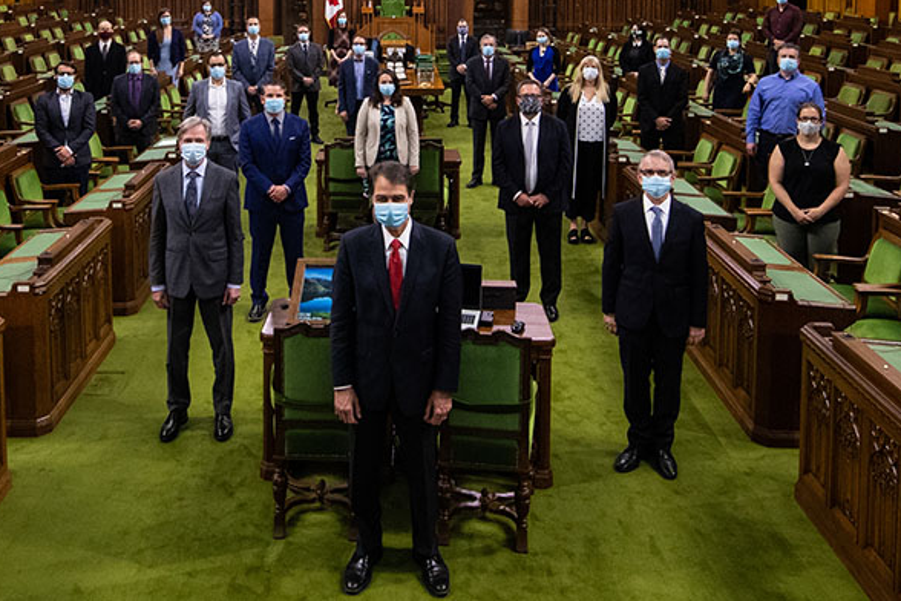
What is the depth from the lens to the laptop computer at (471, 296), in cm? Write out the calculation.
Edges: (471, 263), (471, 328)
True size across the view ~ 27.6 cm
Size in the image = 328 - 263 = 65 px
Focal length ~ 1260 px
Depth = focal length * true size / size in the image = 1260 * 27.6 / 65 = 535.0 cm
